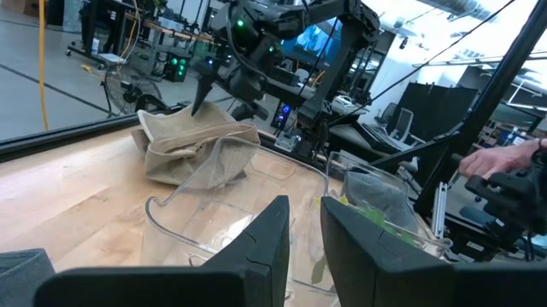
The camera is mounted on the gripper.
Which sits closer to the camera, the spot at pixel 320,275 or the spot at pixel 340,280, in this frame? Answer: the spot at pixel 340,280
camera to the spot at pixel 28,172 distance pls Answer: 33.8 centimeters
Could you work out the distance between the spot at pixel 291,45 and the spot at pixel 320,184? Answer: 79.8 centimeters
Estimate the distance from the camera to the spot at pixel 291,45. Answer: 122.7 centimeters
Is the spot at pixel 41,156 more in the foreground than the spot at pixel 309,82? Answer: yes
Say whether the spot at pixel 320,184 is located less than 200 centimeters from the camera that shot this. Answer: yes
